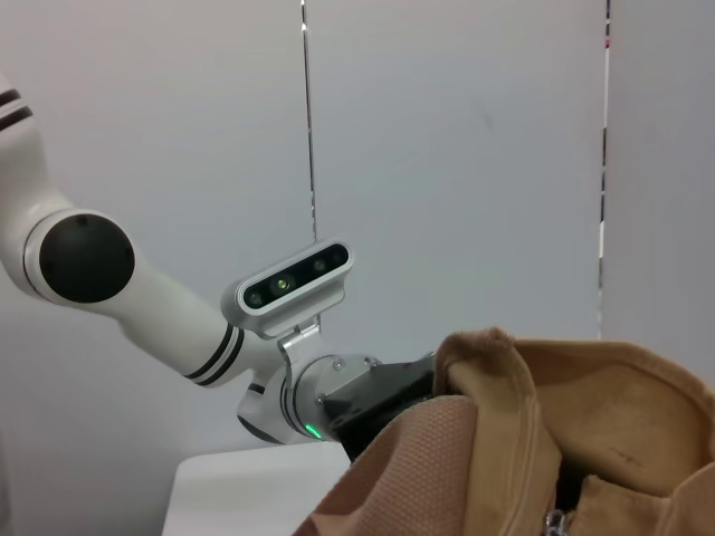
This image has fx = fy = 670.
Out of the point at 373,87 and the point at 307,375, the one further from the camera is the point at 373,87.
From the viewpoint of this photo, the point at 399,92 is 34 in away.
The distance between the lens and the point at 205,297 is 34 in.
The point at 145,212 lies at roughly 33 in from the camera.
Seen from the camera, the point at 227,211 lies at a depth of 34 in.
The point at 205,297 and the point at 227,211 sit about 5 in from each other.
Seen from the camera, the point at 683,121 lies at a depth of 31 in.
